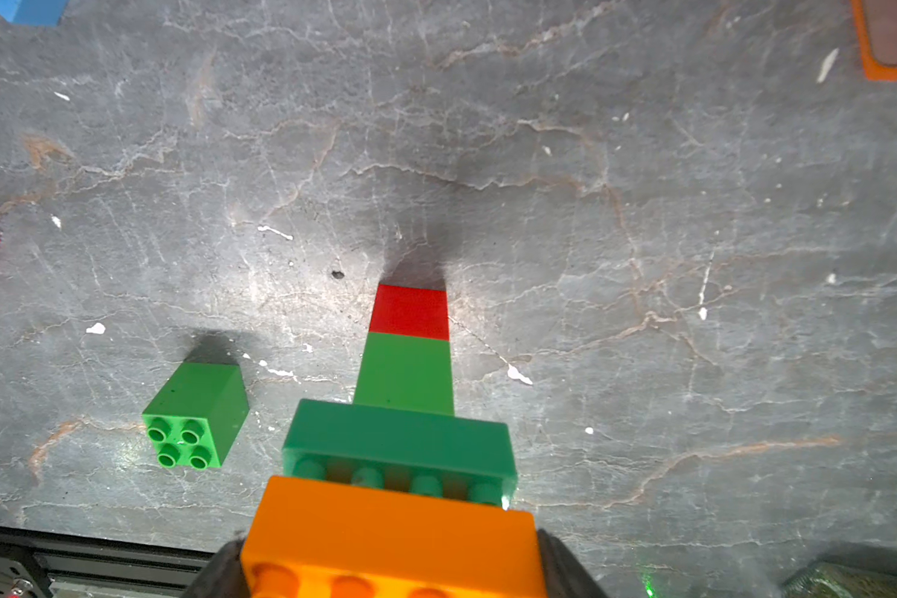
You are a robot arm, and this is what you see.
<question>I need to point straight at the top orange brick near (393, 531). How much left/right, how much up/down? (in centimetres)</question>
<answer>0.0 centimetres left; 1.1 centimetres up</answer>
